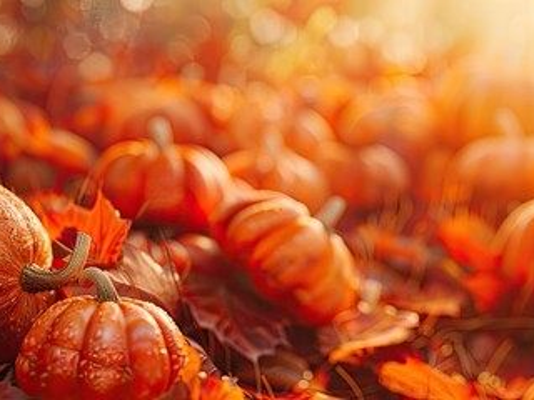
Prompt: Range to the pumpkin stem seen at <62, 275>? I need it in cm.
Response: Somewhere near 93.2cm.

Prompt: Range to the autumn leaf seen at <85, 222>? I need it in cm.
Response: Somewhere near 104.2cm.

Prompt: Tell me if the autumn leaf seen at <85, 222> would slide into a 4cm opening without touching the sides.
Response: No

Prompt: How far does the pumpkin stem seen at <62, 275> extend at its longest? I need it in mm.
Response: close to 48mm

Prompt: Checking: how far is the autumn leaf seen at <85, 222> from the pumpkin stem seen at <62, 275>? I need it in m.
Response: They're about 0.114m apart.

